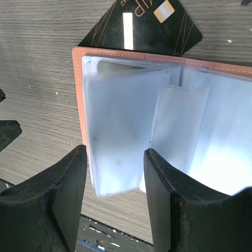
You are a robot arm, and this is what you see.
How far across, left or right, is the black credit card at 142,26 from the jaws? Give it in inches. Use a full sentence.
The sideways correction needed to align the end effector with the black credit card at 142,26 is 0.7in to the right.

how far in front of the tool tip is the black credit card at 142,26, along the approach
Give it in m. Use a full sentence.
The axial distance from the jaws to the black credit card at 142,26 is 0.063m.

